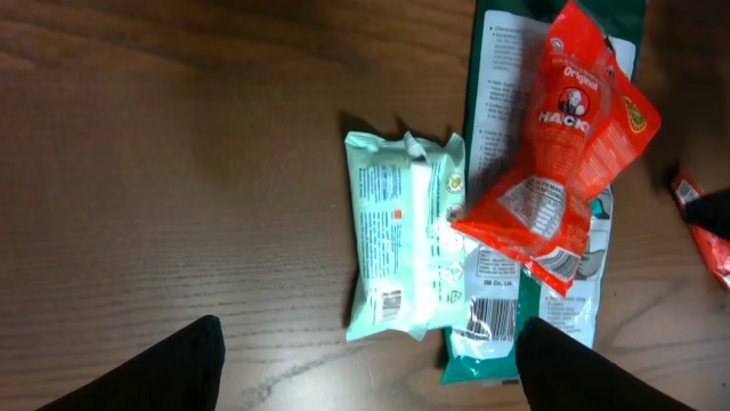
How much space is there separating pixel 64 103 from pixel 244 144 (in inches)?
3.60

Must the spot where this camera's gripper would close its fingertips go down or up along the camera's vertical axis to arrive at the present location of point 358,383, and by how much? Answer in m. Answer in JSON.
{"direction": "down", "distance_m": 0.089}

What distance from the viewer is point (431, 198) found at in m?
0.228

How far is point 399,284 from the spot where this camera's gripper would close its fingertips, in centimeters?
13.6

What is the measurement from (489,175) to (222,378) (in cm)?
21.7

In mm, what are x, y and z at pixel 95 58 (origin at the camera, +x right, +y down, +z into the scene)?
(-144, -77, 193)

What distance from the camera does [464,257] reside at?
249mm

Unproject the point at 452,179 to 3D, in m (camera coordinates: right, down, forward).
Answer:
(0.052, -0.016, 0.230)

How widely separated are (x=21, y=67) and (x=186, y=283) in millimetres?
137

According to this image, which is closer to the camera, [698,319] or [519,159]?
[519,159]

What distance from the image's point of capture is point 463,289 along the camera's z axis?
24.8cm

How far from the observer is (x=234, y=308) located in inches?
8.95

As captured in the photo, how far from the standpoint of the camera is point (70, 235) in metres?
0.198

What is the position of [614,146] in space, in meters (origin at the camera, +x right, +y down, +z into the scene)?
(0.154, -0.037, 0.230)

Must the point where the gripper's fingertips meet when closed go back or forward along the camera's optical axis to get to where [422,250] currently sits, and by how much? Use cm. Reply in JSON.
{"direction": "forward", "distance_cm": 13.7}

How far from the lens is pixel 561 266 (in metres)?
0.241

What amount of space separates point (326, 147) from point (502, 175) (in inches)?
4.77

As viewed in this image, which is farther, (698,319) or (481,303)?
(698,319)

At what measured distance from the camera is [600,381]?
0.064 m

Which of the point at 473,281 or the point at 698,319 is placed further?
the point at 698,319

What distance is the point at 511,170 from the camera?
241mm

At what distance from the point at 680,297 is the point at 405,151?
12.43 inches

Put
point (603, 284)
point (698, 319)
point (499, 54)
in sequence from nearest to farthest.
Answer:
point (499, 54) < point (603, 284) < point (698, 319)

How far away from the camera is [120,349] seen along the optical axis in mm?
212

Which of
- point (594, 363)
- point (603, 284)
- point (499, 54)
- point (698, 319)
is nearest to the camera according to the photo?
point (594, 363)

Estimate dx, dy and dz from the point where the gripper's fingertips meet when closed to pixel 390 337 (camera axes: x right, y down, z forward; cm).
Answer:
(1.7, 5.8, 16.5)

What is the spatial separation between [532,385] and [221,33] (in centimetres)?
22.2
